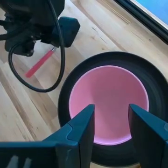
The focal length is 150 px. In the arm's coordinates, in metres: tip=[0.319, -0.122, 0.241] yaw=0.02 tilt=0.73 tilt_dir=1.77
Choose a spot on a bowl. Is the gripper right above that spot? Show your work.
Bowl: pixel (107, 100)
Spot straight below the gripper: (120, 130)
Offset right in the image ≈ -0.027 m
Offset up in the image ≈ 0.066 m
Image right, in the arm's axes = (cos(yaw), sin(yaw)) = (cos(0.02), sin(0.02)) = (1.000, 0.020)
Image up, in the arm's axes = (-sin(yaw), cos(yaw)) = (-0.020, 1.000)
Move = offset right · image right + offset up · image up = -0.027 · (1.000, 0.020) + 0.066 · (-0.020, 1.000) = (-0.028, 0.065) m
Target = tip + move = (0.319, -0.122) + (-0.028, 0.065) = (0.291, -0.057) m
Distance to move = √((-0.028)² + 0.065²) = 0.071 m
Lined up (within 0.02 m)? 0.071 ≥ 0.02, so no
